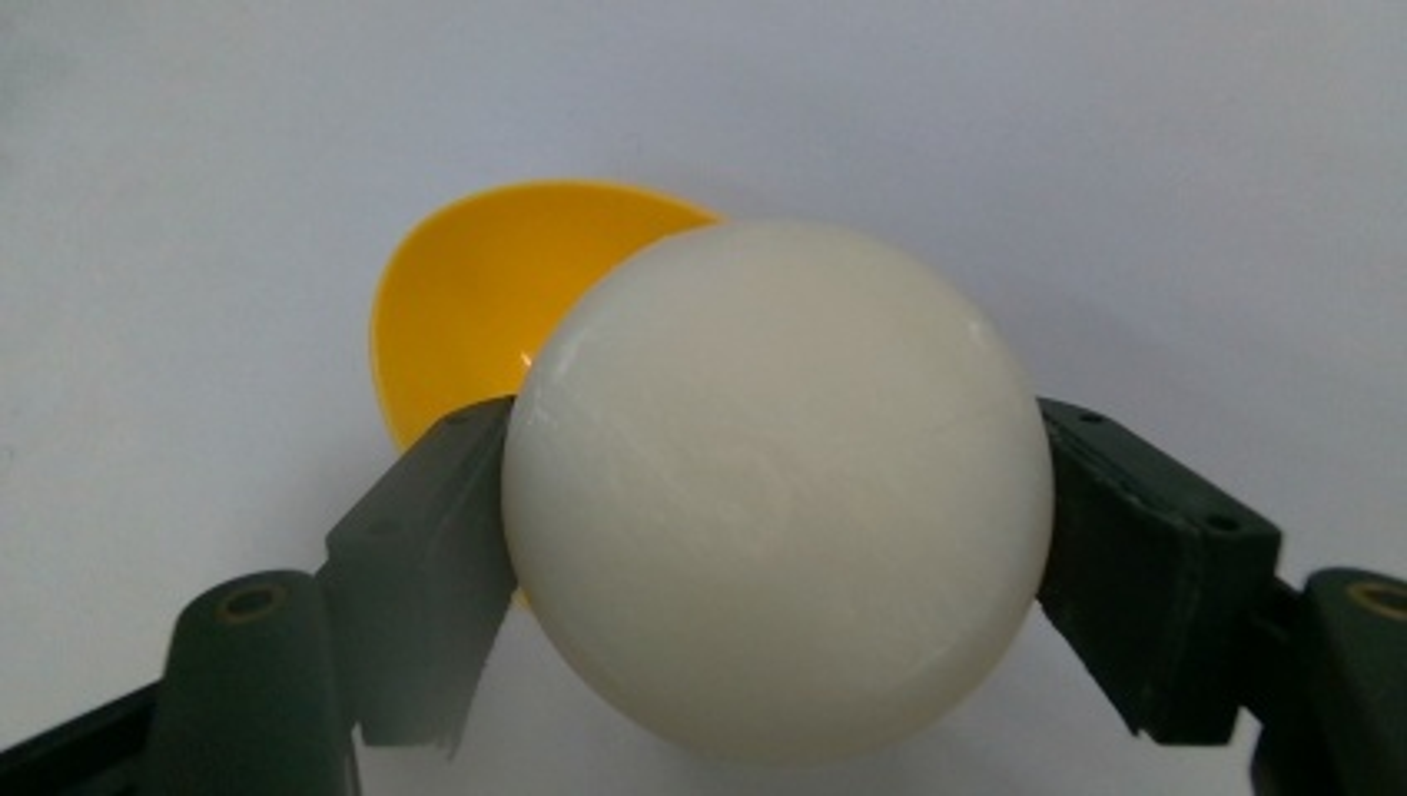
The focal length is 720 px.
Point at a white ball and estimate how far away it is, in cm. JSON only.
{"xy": [778, 459], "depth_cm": 7.4}
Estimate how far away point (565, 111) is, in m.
0.213
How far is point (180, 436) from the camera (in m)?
0.197
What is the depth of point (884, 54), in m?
0.207
